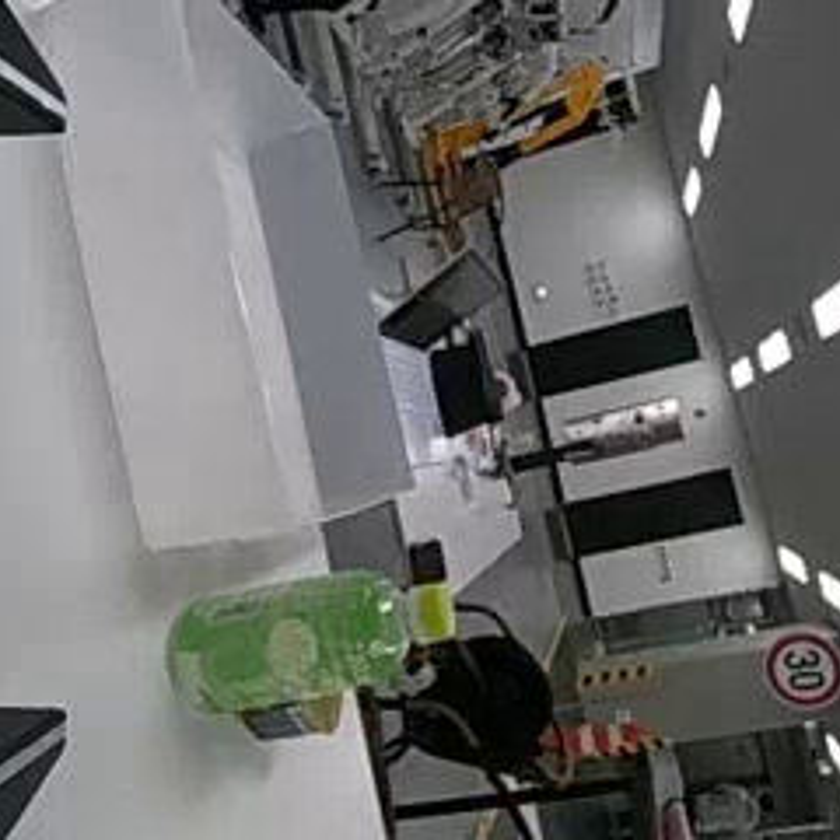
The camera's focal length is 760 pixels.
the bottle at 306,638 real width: 6 cm
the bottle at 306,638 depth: 40 cm
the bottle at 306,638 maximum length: 16 cm
